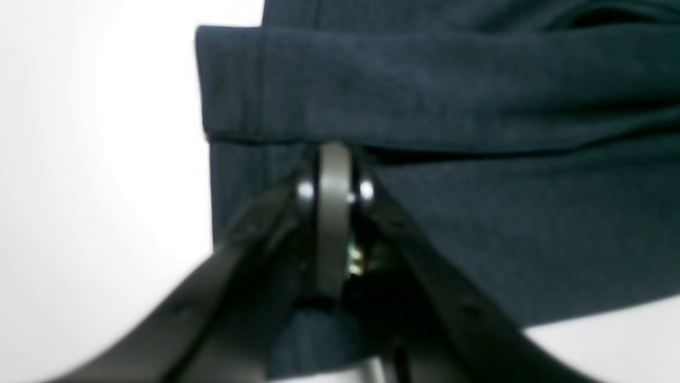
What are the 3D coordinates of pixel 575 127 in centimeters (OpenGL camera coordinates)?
(7.9, 2.1, -12.3)

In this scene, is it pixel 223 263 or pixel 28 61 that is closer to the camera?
pixel 223 263

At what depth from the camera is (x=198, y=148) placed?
4.79 inches

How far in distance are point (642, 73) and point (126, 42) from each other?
178mm

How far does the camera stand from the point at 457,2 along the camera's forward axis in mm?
128

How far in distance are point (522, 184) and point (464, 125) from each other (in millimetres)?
27

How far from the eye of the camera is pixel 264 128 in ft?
0.37

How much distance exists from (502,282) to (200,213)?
0.10 m

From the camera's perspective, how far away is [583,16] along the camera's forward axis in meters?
0.13

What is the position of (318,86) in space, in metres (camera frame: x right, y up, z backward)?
(-0.007, 0.033, -0.115)

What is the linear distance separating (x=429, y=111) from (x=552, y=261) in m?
0.06

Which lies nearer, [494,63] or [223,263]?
[223,263]

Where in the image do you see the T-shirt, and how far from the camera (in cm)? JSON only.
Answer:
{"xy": [493, 88], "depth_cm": 11.9}

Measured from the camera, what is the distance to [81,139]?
122mm

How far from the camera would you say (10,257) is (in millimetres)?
113

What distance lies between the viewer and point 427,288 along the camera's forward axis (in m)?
0.06

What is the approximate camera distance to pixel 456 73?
11.9 cm
